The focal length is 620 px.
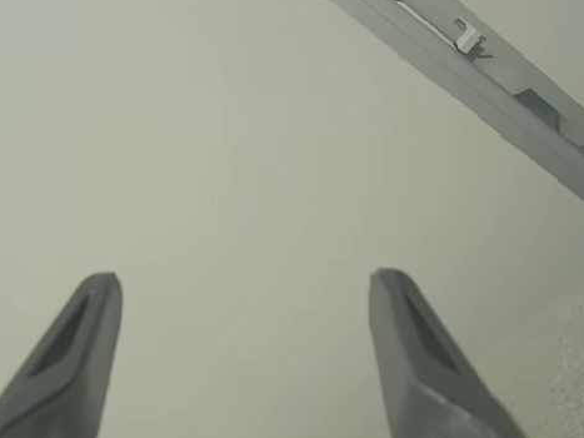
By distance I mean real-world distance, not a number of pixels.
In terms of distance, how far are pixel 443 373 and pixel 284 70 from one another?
23.85 inches

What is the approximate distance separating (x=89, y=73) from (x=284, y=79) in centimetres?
22.6

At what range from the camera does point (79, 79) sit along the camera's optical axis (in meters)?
0.70

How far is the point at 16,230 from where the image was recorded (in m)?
0.81

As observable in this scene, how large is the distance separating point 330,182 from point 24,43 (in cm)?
38.5

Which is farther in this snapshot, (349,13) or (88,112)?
(88,112)

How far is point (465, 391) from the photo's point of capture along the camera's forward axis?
0.266 feet

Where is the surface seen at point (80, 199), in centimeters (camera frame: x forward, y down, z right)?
(77.1, -2.5, -27.2)

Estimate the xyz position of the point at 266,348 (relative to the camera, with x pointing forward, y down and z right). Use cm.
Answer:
(82.4, 17.3, -3.5)

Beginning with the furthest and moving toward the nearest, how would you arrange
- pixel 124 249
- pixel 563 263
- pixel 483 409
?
pixel 124 249
pixel 563 263
pixel 483 409

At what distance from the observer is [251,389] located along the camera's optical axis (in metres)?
0.86

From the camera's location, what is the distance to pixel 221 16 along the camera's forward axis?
0.65m

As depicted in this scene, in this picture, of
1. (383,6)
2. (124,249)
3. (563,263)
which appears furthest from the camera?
(124,249)

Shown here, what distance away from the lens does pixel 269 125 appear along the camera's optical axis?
0.69 metres

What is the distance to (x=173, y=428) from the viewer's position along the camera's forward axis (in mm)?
926

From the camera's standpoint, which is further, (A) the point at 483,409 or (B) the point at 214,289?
(B) the point at 214,289

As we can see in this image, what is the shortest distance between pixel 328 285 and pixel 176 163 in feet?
0.78

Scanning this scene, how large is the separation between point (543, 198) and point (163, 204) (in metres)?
0.43

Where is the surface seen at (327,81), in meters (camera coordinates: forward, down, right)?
(0.659, -0.144, 0.035)

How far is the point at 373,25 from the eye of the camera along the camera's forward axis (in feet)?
2.07

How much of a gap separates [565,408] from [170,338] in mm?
602

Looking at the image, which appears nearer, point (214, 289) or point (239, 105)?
point (239, 105)

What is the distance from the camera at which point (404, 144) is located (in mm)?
676
